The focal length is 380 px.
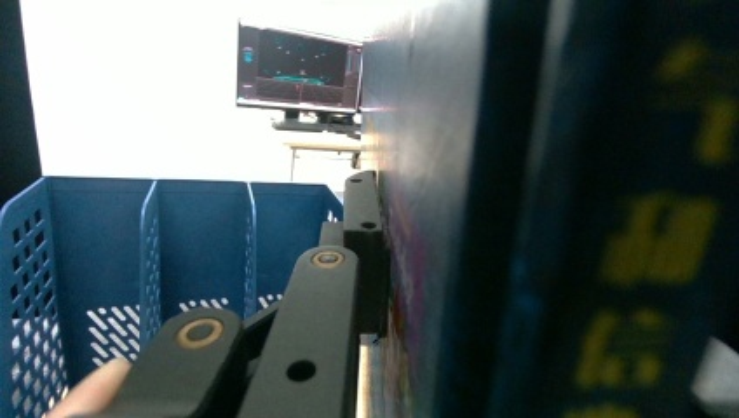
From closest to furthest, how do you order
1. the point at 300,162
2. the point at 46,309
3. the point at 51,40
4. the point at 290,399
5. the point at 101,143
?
the point at 290,399
the point at 46,309
the point at 51,40
the point at 101,143
the point at 300,162

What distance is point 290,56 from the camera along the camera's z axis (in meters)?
1.670

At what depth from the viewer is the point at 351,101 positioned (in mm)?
1926

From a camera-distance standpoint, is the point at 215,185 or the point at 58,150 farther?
the point at 58,150

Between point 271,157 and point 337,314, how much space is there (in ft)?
5.812

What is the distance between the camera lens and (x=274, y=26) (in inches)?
62.75

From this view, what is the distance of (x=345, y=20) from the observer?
5.750 feet

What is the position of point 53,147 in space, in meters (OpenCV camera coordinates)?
(-1.109, -0.215, 1.319)

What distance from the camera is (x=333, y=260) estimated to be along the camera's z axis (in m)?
0.086

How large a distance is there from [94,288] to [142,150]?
50.86 inches

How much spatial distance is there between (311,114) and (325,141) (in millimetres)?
344

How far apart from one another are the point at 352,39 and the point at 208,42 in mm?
671

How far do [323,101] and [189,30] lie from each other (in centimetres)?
64.4

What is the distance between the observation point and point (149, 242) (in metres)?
0.304

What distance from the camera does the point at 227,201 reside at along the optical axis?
375mm

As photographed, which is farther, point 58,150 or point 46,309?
point 58,150

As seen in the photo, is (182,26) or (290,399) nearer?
(290,399)

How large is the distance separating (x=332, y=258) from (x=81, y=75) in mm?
1615

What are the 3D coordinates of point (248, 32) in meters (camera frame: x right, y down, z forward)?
(-0.490, -0.724, 1.544)

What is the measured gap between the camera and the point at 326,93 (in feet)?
6.016

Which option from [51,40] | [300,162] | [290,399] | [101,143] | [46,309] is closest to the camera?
[290,399]

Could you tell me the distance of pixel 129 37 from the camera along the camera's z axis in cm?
132.3

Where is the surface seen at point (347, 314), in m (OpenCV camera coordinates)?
(-0.004, 0.019, 0.069)
